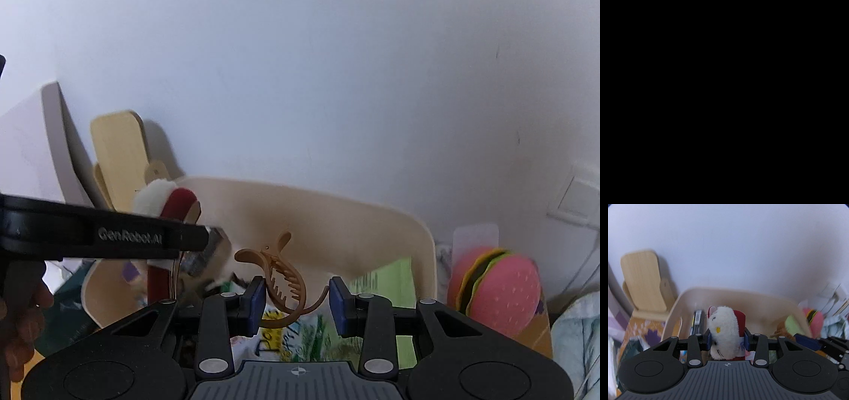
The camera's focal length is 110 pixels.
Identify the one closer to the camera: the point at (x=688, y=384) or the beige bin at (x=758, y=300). The point at (x=688, y=384) is in front.
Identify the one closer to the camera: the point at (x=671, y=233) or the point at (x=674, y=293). The point at (x=671, y=233) is in front.
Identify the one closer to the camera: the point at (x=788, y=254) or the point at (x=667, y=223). The point at (x=667, y=223) is in front.
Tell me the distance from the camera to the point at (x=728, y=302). Its depth is about 281 millimetres.
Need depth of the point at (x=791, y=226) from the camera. Maybe 178 millimetres.
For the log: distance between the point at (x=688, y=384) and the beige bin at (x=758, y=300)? That's roughly 258 millimetres.
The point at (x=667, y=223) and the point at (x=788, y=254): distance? I get 298 millimetres.
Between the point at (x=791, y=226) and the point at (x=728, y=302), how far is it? About 249 millimetres apart.
